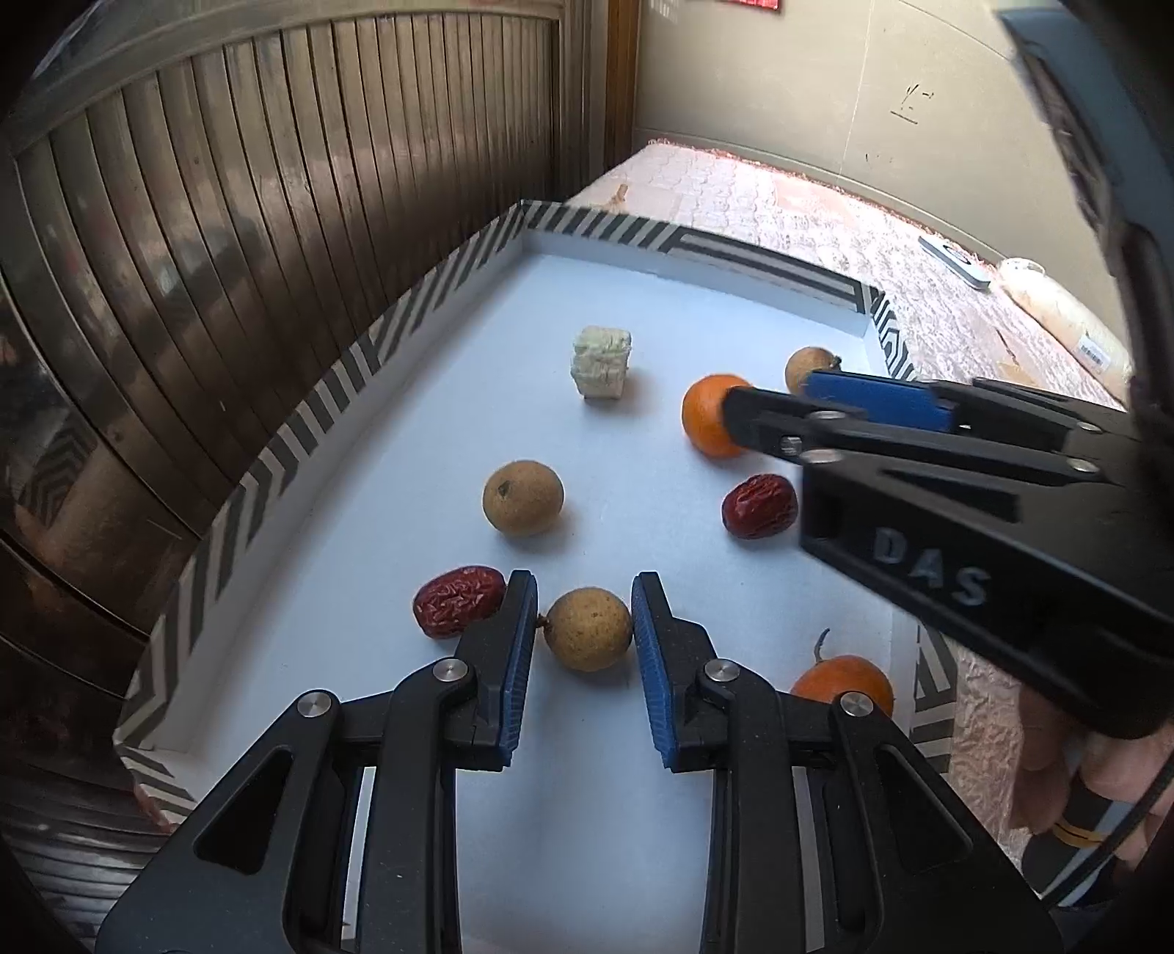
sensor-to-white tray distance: 0.092 m
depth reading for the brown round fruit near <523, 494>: 0.132 m
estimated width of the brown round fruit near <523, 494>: 0.025 m
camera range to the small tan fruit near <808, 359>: 0.171 m
